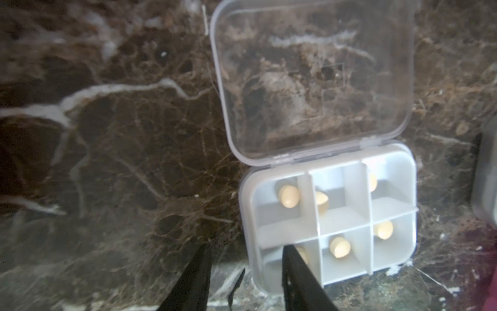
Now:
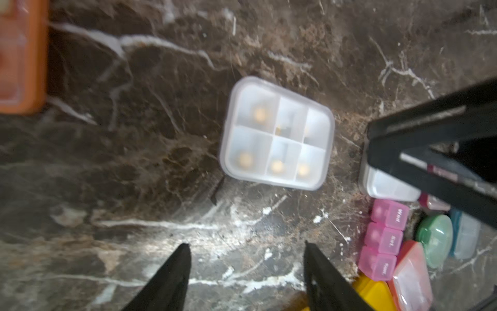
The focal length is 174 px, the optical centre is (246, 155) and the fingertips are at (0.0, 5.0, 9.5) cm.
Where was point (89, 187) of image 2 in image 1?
[80, 281]
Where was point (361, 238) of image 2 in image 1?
[482, 286]
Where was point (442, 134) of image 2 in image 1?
out of view
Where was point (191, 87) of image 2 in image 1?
[162, 136]
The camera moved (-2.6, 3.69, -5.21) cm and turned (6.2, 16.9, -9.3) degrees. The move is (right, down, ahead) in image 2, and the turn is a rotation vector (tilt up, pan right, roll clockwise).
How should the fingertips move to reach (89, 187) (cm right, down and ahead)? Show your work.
Match in image 1: (80, 281)
Lens distortion: small
Corrected for the turn = (80, 281) rotated by (-6.2, -16.9, 9.3) degrees = (-138, 340)
Parallax in x = -138 − 89 = -227 px
Pixels from centre = -138 − 246 = -384 px
Depth = (focal length × move right − pixels from centre × move ahead) ÷ parallax = (174 × (-2.6) − (-384) × (-5.21)) ÷ (-227) = (-452.4 − 2000.64) ÷ (-227) = -2453.04 ÷ (-227) = 10.8 cm
Right of the camera ≈ -9.7 cm
Down from the camera ≈ 1.8 cm
From the fingertips = (right, down, depth) − fingertips = (-9.7, 1.8, 10.8) − (0.0, 5.0, 9.5) = (-9.7, -3.2, 1.3) cm
Between the fingers? no
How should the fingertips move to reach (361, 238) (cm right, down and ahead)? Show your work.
Match in image 1: (482, 286)
Lens distortion: small
Corrected for the turn = (482, 286) rotated by (-6.2, -16.9, 9.3) degrees = (369, 304)
Parallax in y = 304 − 238 = 66 px
Pixels from centre = 304 − 155 = 149 px
Depth = (focal length × move down − pixels from centre × move ahead) ÷ parallax = (174 × 3.69 − 149 × (-5.21)) ÷ 66 = (642.06 − (-776.29)) ÷ 66 = 1418.35 ÷ 66 = 21.5 cm
Right of the camera ≈ 14.2 cm
Down from the camera ≈ 9.6 cm
From the fingertips = (right, down, depth) − fingertips = (14.2, 9.6, 21.5) − (0.0, 5.0, 9.5) = (14.2, 4.6, 12.0) cm
Between the fingers? no
